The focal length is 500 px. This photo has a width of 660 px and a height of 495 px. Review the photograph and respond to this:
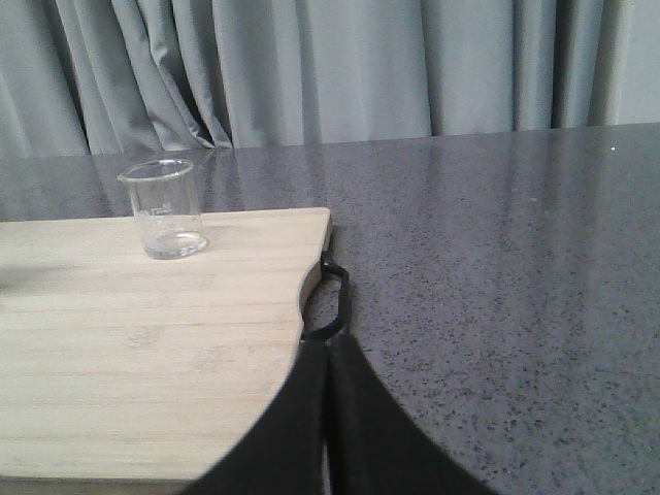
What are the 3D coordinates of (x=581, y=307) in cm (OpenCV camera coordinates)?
(14.3, 4.1, 29.5)

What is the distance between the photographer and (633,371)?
242 mm

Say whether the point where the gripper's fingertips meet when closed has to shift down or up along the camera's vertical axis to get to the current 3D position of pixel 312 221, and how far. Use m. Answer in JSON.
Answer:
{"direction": "up", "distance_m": 0.044}

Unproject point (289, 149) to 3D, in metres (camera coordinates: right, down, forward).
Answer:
(-0.065, -0.127, 0.734)

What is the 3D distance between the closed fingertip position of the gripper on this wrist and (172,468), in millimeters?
107

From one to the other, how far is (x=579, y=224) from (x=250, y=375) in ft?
0.976

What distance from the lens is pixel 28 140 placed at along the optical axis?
0.804 metres

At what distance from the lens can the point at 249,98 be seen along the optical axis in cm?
73.8

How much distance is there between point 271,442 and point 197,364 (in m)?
0.183

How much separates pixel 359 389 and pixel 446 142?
2.080 ft

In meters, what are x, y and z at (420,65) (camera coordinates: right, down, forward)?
(0.119, -0.235, 0.697)

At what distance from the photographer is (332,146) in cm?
71.7

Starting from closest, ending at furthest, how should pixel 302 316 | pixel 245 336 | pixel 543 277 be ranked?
1. pixel 245 336
2. pixel 302 316
3. pixel 543 277

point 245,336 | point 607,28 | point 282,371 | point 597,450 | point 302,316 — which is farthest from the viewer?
point 607,28

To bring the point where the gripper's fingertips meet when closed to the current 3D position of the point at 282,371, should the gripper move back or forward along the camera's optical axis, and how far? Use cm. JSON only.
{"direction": "forward", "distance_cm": 11.6}

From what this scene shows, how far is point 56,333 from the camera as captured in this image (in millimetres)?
282

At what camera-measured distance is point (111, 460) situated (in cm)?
19.4

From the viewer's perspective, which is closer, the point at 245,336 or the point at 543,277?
the point at 245,336

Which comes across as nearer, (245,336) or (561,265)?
(245,336)

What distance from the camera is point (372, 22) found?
674 millimetres

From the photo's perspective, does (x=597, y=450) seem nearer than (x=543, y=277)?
Yes

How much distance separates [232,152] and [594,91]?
512mm

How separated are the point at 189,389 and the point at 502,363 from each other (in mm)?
152

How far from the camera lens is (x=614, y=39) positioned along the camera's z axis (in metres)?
0.656

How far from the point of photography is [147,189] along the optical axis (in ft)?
1.126

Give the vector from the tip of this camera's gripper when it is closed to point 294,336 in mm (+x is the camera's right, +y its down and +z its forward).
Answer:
(-21, 20, 142)

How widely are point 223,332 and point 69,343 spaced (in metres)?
0.082
